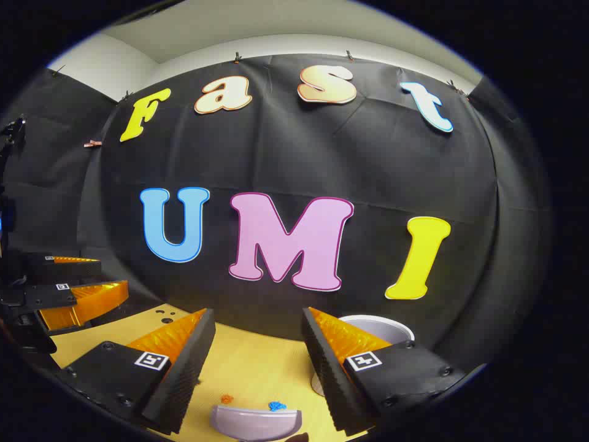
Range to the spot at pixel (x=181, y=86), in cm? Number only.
55.4
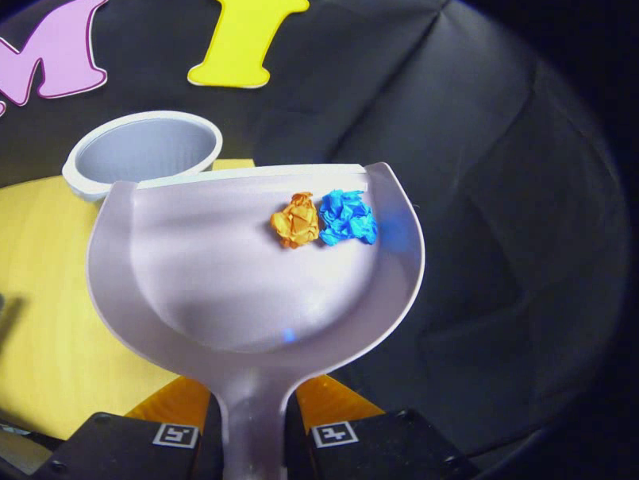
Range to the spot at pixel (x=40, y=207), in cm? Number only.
30.5
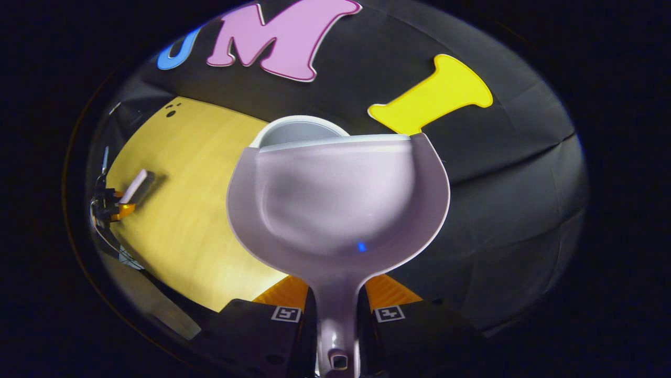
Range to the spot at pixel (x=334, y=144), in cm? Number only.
16.8
